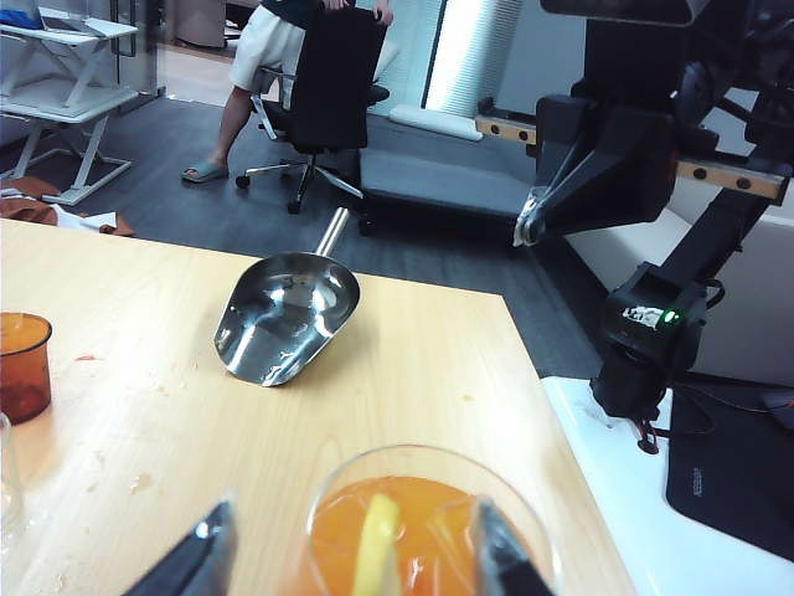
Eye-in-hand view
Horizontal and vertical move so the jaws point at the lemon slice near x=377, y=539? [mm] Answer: Just 1 millimetre to the right and 46 millimetres down.
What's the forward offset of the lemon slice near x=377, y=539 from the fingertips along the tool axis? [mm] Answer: That'd be 33 millimetres.
